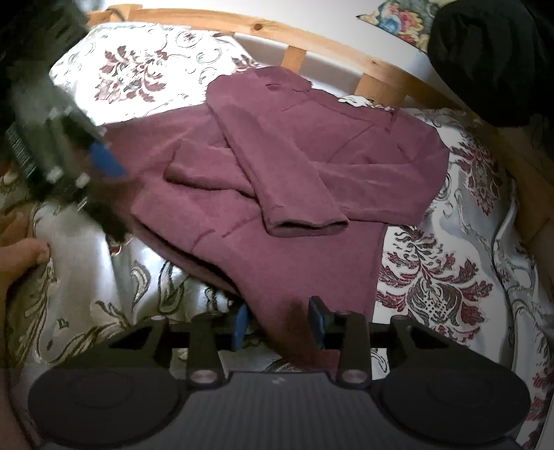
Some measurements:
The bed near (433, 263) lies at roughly 27.1 cm from the camera.
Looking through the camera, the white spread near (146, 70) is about 35.6 cm away.
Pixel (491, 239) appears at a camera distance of 31.4 cm.
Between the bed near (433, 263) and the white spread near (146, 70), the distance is 56.7 cm.
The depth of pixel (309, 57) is 49.2 cm.
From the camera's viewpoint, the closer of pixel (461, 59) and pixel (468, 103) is pixel (461, 59).
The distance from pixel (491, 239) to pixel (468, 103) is 24.8 cm.
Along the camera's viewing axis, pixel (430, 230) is 29.6 cm out.
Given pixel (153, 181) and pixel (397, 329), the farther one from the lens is pixel (153, 181).
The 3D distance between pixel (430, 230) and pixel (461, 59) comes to 29.9 cm.
